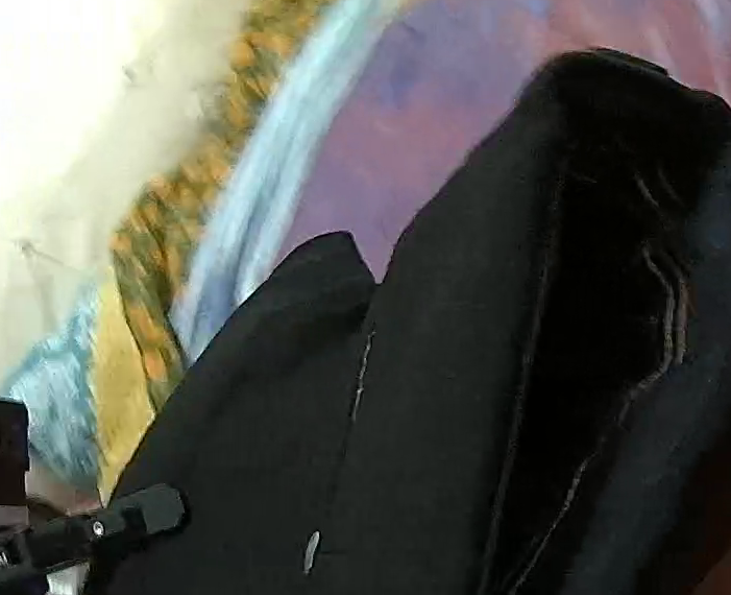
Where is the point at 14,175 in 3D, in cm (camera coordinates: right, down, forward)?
(-70.8, -28.8, 116.3)

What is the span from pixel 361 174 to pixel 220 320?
13.37 inches

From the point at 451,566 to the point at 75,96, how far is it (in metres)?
1.402

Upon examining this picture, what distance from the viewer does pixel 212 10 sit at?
1.385 meters

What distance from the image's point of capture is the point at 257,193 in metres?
0.937

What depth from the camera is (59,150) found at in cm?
119.8

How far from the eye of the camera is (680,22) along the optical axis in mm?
315

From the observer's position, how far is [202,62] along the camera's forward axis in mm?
1343

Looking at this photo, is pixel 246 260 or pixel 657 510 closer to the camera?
pixel 657 510

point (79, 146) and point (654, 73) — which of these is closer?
point (654, 73)

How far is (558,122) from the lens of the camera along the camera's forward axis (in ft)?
0.301

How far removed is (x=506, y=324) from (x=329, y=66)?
999 mm

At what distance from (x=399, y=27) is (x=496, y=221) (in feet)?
2.901

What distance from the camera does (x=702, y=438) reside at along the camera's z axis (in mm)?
74

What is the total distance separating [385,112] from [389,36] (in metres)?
0.265

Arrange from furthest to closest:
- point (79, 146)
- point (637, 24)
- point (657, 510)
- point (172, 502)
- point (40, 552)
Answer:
point (79, 146) > point (637, 24) > point (172, 502) > point (40, 552) > point (657, 510)

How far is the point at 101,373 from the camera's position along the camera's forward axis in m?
0.894

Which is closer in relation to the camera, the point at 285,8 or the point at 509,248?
the point at 509,248

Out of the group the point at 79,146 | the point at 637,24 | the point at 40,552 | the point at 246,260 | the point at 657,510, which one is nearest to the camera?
the point at 657,510

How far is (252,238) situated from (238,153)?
0.787 feet

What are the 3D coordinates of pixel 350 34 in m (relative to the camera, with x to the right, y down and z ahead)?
(-0.032, -0.452, 1.034)

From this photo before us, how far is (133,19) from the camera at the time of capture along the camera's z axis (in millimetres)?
1317

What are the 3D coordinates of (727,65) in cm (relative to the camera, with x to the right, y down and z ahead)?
(16.8, -12.5, 26.5)
